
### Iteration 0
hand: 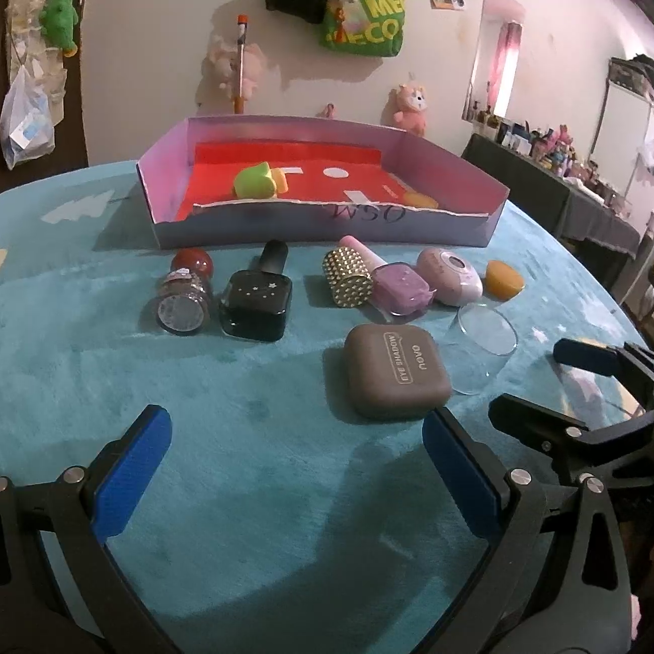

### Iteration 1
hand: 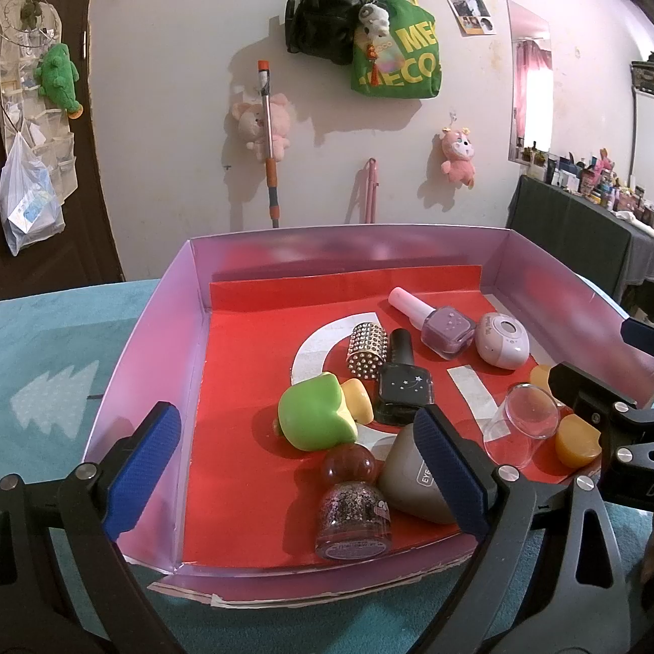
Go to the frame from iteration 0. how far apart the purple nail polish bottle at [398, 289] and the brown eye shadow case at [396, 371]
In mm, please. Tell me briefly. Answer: About 62 mm apart.
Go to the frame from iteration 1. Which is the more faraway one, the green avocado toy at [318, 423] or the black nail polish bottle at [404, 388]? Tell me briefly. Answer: the black nail polish bottle
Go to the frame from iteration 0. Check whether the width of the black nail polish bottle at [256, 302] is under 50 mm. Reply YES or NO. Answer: YES
